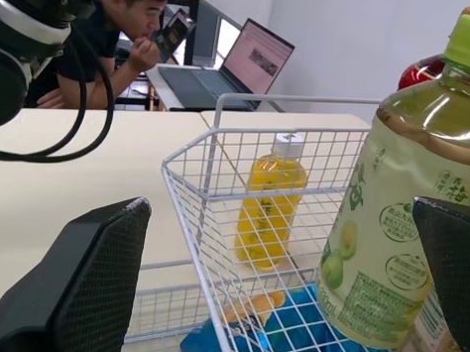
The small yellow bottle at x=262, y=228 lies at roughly 0.425 m from the camera.
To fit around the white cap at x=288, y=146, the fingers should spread 0.030 m.
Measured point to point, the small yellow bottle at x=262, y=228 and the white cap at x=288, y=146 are 0.097 m apart.
